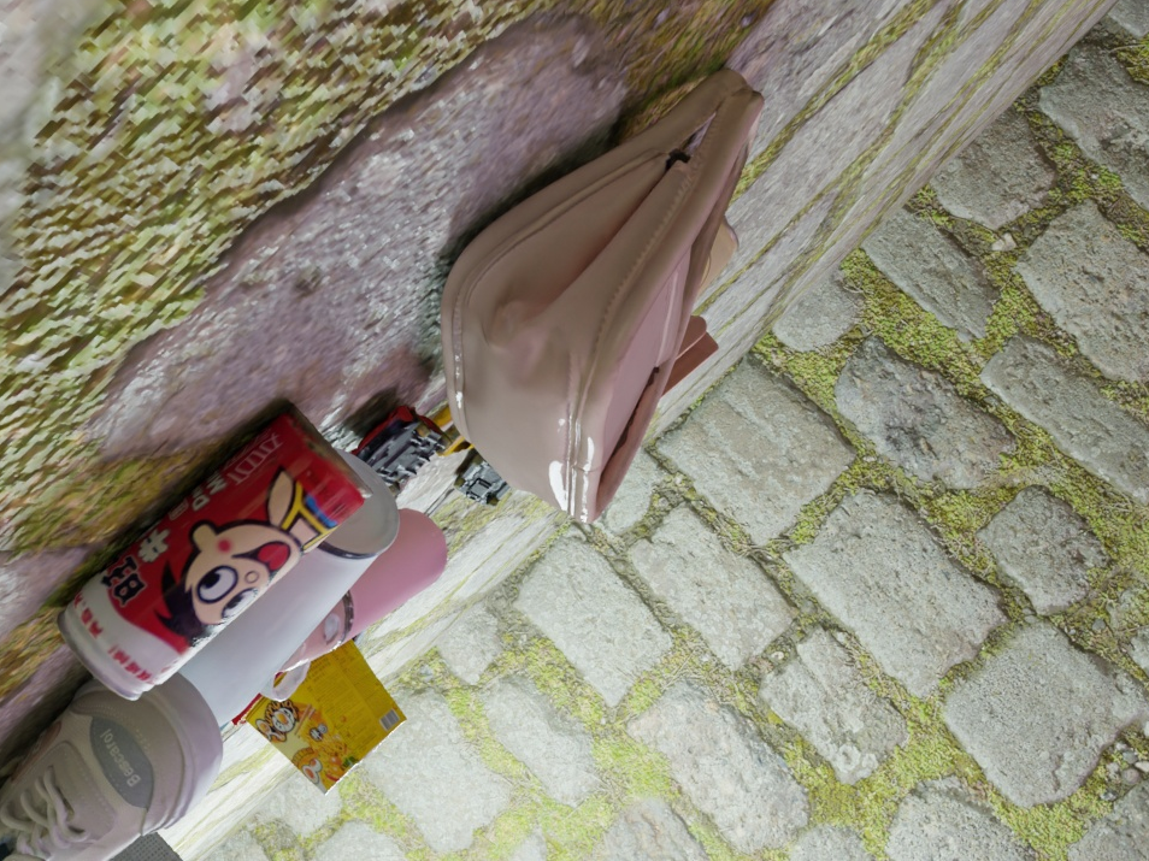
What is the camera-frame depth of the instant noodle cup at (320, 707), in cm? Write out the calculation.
Edges: (282, 754), (372, 671)
Actual size parallel to the image plane ≈ 11.2 cm
Size in the image = √((372 − 282)² + (754 − 671)²) = 122 px
Focal length ≈ 1110 px
Distance from the camera = focal length × actual size ÷ size in the image = 1110 × 11.2 ÷ 122 = 101.9 cm
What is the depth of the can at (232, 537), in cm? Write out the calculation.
Edges: (85, 666), (333, 446)
Actual size parallel to the image plane ≈ 14.2 cm
Size in the image = √((333 − 85)² + (666 − 446)²) = 332 px
Distance from the camera = focal length × actual size ÷ size in the image = 1110 × 14.2 ÷ 332 = 47.5 cm
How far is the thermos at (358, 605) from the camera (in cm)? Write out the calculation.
Edges: (423, 512), (279, 700)
Actual size parallel to the image plane ≈ 16.3 cm
Size in the image = √((423 − 279)² + (700 − 512)²) = 237 px
Distance from the camera = focal length × actual size ÷ size in the image = 1110 × 16.3 ÷ 237 = 76.3 cm
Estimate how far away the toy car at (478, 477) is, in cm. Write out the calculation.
Edges: (460, 465), (500, 498)
Actual size parallel to the image plane ≈ 4.4 cm
Size in the image = √((500 − 460)² + (498 − 465)²) = 52 px
Distance from the camera = focal length × actual size ÷ size in the image = 1110 × 4.4 ÷ 52 = 93.9 cm
